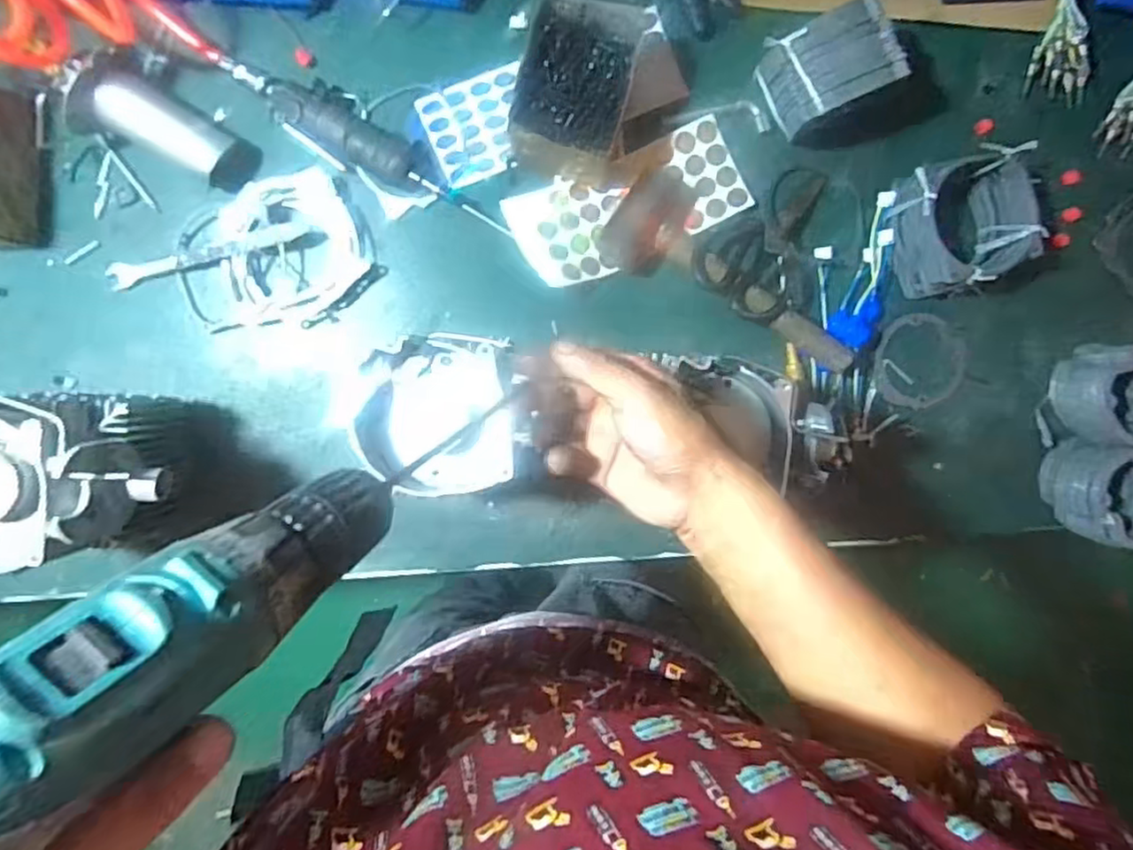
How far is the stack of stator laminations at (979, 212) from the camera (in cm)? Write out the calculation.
Opposite edges: (892, 227), (1047, 227)
Physical size parallel to the image plane ≈ 15.7 cm
Size in pixels = 1047 - 892 = 155 px
Focal length ≈ 670 px
Distance = focal length * physical size / size in pixels = 670 * 15.7 / 155 = 67.9 cm
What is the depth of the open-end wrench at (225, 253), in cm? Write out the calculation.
Opposite edges: (111, 281), (314, 227)
Physical size parallel to the image plane ≈ 20.5 cm
Size in pixels = sqrt((314 - 111)^2 + (281 - 227)^2) = 210 px
Distance = focal length * physical size / size in pixels = 670 * 20.5 / 210 = 65.4 cm
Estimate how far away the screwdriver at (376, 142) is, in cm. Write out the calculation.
Opposite edges: (221, 53), (510, 240)
Physical size parallel to the image plane ≈ 33.4 cm
Size in pixels = sqrt((510 - 221)^2 + (240 - 53)^2) = 344 px
Distance = focal length * physical size / size in pixels = 670 * 33.4 / 344 = 65.1 cm
